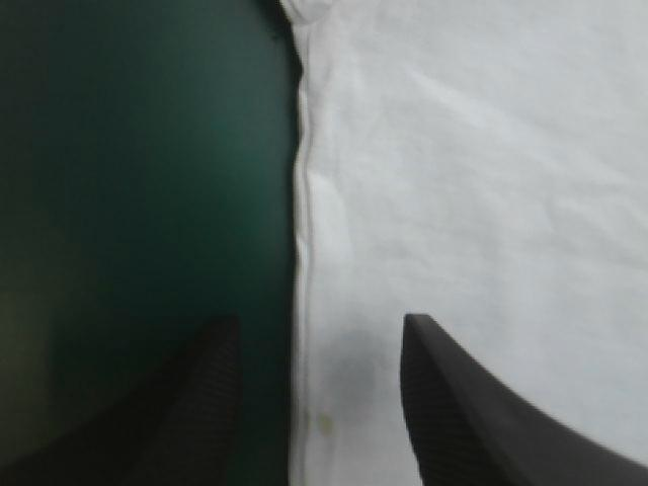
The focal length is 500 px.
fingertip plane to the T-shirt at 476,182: 3 cm
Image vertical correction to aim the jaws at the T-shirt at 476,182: up
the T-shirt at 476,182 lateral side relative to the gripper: right
